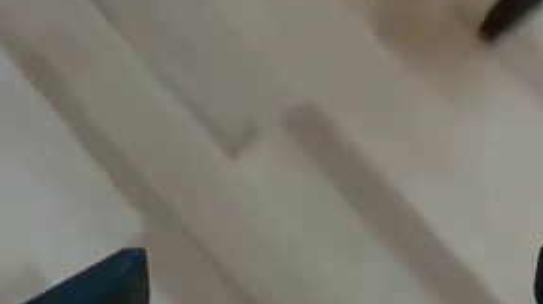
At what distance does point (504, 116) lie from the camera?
27.1 centimetres

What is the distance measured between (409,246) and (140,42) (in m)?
0.146

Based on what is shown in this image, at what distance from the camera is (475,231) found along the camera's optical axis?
255 mm

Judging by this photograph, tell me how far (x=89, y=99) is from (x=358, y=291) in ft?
0.456

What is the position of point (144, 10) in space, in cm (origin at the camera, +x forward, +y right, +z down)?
(28.1, -5.6, -6.3)

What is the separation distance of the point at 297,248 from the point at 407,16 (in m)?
0.119

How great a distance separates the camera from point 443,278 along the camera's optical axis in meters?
0.248

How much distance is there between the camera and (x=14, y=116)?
264mm

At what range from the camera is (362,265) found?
0.817 feet

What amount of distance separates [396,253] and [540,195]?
0.069 metres

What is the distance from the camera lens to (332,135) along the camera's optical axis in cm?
26.6

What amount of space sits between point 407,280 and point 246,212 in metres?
0.071

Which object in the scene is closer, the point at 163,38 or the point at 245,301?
the point at 245,301

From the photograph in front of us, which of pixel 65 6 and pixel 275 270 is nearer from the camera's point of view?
pixel 275 270

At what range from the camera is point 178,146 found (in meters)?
0.262

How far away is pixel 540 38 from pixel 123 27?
0.190m

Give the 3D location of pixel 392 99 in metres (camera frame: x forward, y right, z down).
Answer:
(0.272, 0.054, -0.023)

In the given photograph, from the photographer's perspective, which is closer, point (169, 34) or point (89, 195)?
point (89, 195)

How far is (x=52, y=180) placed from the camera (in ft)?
0.841

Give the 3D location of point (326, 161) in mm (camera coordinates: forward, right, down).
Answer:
(262, 24, 4)

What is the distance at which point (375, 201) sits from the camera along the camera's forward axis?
257 millimetres
